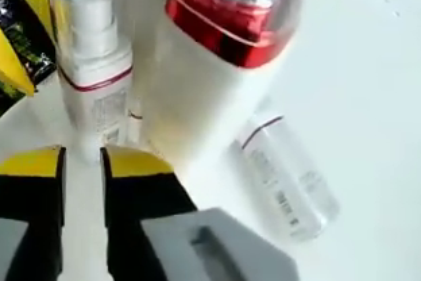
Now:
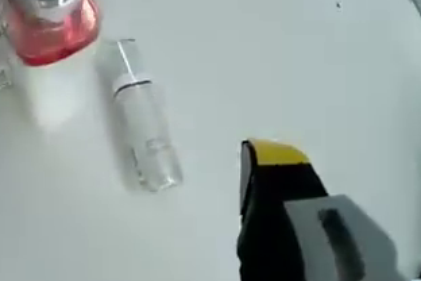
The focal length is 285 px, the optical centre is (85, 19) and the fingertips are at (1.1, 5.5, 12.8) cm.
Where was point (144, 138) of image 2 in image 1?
[296, 174]
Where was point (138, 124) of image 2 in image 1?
[284, 162]
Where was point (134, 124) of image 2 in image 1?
[280, 163]
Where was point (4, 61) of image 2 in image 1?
[123, 115]
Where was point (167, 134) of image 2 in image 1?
[316, 168]
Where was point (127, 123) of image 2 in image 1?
[270, 164]
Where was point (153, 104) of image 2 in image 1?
[294, 140]
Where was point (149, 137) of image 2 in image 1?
[300, 172]
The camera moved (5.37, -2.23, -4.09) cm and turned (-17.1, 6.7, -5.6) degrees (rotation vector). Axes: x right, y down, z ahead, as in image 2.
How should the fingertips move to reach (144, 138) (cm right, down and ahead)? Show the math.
Same point in image 1: (296, 174)
Lens distortion: too large to triangulate
Depth ≈ 18.4 cm
Right of the camera ≈ 4.1 cm
Down from the camera ≈ 8.3 cm
Offset = (right, down, depth) − fingertips = (4.1, 8.3, 18.4) − (1.1, 5.5, 12.8) = (3.0, 2.8, 5.6) cm
Between the fingers? no
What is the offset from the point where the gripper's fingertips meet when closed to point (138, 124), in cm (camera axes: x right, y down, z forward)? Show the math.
Same point in image 1: (284, 162)
Lens distortion: too large to triangulate
Depth ≈ 19.0 cm
Right of the camera ≈ 3.7 cm
Down from the camera ≈ 7.5 cm
Offset = (right, down, depth) − fingertips = (3.7, 7.5, 19.0) − (1.1, 5.5, 12.8) = (2.6, 2.0, 6.2) cm
Between the fingers? no
